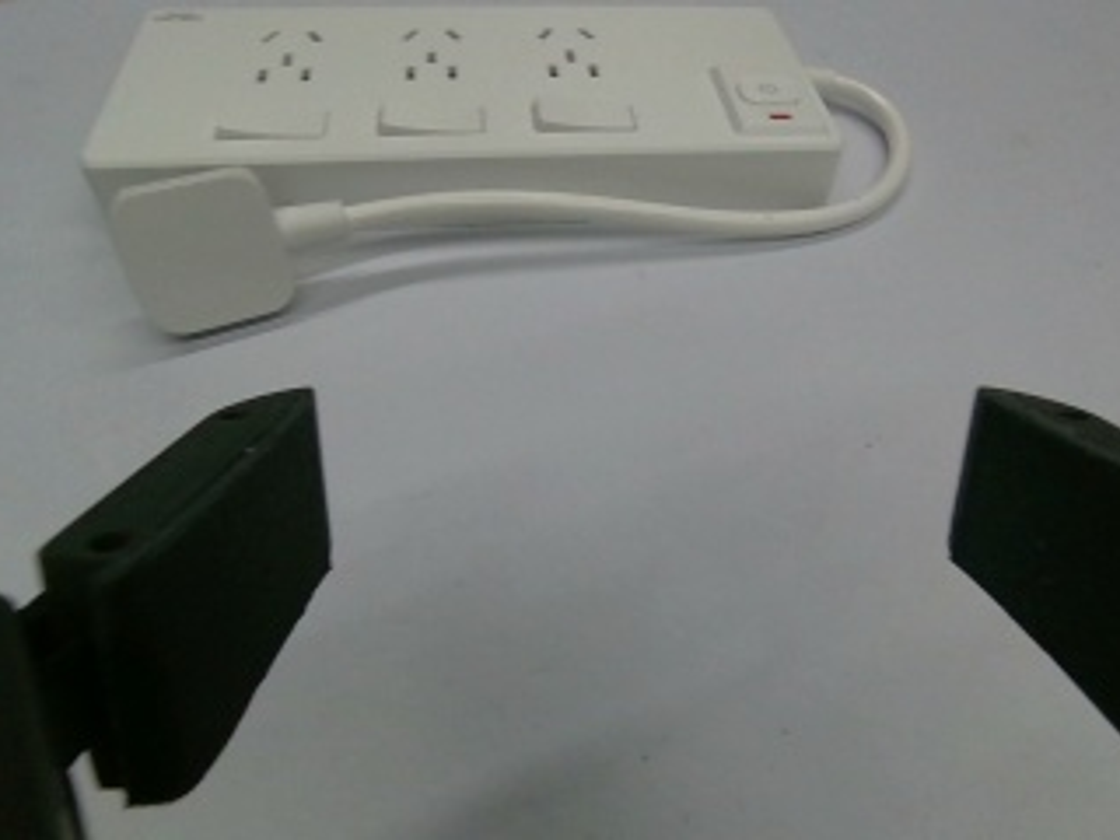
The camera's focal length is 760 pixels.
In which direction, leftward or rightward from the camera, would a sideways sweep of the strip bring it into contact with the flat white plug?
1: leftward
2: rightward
1
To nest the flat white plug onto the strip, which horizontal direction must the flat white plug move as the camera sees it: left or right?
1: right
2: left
1
